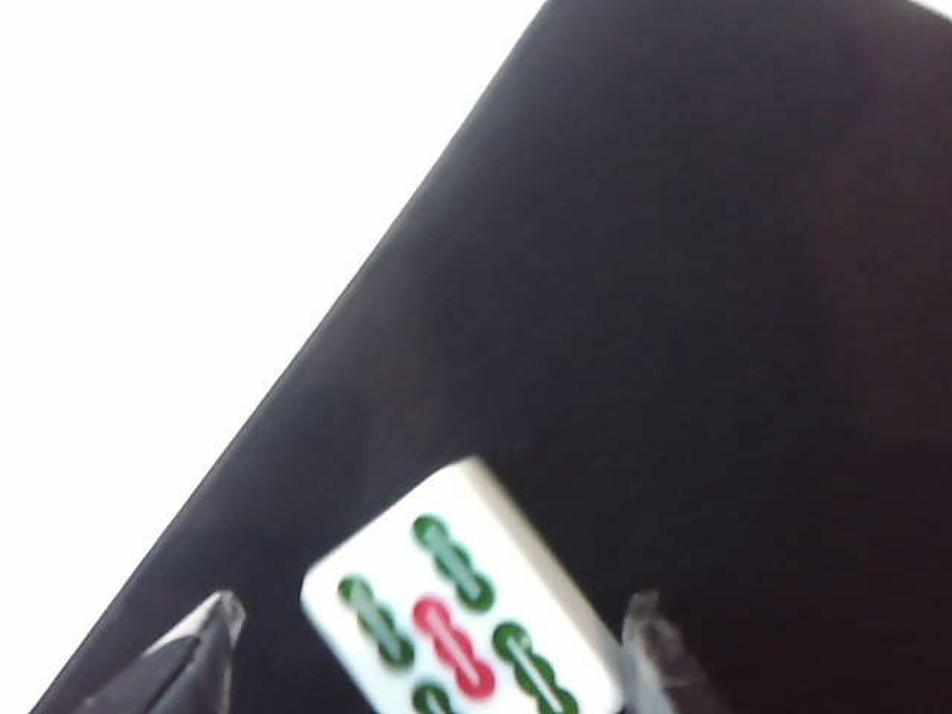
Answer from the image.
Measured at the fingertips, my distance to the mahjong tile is 0.8cm.
